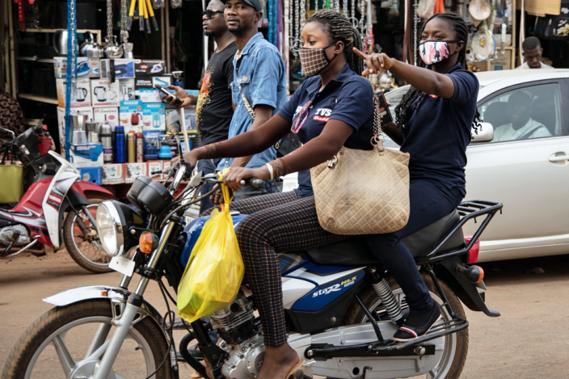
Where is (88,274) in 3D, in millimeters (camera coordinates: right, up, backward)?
(-1756, -761, -5754)

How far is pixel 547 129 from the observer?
5137 millimetres

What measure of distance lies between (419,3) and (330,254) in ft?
19.0

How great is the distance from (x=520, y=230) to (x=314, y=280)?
108 inches

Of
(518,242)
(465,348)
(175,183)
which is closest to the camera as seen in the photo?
(175,183)

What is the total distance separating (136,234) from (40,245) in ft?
12.6

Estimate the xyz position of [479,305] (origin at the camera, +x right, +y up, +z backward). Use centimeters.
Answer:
(99, -58, -324)

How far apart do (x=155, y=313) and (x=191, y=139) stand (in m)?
4.18

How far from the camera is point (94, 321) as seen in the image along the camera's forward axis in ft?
8.36

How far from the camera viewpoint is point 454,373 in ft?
10.8

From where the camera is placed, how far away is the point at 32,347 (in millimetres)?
2447

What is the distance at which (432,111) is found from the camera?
2.99m

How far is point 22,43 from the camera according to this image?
7.95 metres

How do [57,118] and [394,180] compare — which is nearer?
[394,180]

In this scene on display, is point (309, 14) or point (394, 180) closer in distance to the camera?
point (394, 180)

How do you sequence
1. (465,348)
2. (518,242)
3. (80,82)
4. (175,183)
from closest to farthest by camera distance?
(175,183) < (465,348) < (518,242) < (80,82)

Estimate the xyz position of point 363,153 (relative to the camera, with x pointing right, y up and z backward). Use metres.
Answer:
(0.34, 0.15, -2.75)

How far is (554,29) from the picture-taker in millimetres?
8414

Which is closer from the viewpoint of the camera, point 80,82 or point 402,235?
point 402,235

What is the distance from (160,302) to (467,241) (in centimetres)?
248

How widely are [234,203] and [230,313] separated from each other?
590 mm

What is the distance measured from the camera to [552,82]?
5.25m

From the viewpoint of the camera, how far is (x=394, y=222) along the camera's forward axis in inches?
108
